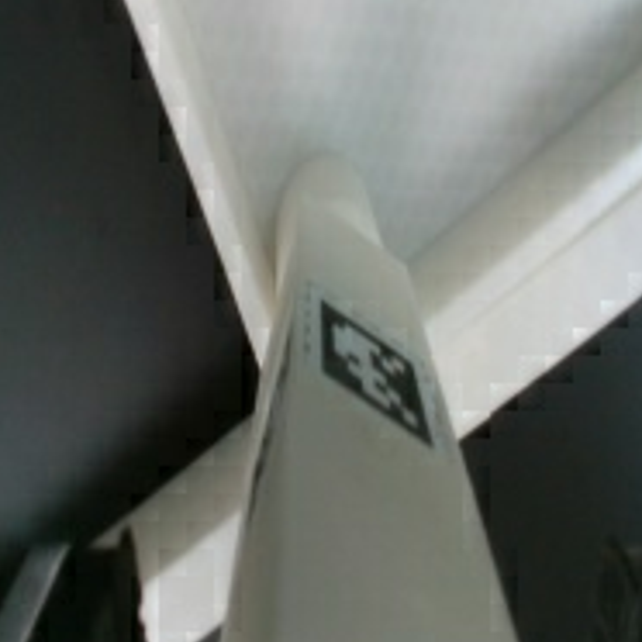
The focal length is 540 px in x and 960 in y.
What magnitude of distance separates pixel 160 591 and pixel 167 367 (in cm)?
4.3

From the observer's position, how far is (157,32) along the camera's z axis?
13.6 cm

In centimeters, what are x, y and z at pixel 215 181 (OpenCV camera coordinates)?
(-2.9, -2.2, 15.0)

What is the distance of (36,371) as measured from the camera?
191mm

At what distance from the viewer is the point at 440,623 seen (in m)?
0.07

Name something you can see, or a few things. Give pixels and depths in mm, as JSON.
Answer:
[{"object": "tagged leg", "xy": [371, 484], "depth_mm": 77}]

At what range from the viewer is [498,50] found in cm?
17.5

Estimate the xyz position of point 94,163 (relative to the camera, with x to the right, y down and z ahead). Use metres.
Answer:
(-0.072, -0.028, 0.175)

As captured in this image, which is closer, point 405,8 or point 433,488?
point 433,488

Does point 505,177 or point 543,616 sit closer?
point 505,177

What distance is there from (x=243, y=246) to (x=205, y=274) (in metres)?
0.04

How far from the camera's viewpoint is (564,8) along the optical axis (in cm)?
17.4

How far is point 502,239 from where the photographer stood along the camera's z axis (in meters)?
0.17

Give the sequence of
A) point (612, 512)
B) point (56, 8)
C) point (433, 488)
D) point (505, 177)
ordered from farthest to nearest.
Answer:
point (612, 512)
point (505, 177)
point (56, 8)
point (433, 488)

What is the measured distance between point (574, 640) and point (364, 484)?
0.707ft

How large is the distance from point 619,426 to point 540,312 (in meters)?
0.08

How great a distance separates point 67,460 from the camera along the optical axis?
0.659 feet

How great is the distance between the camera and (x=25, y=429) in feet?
0.64
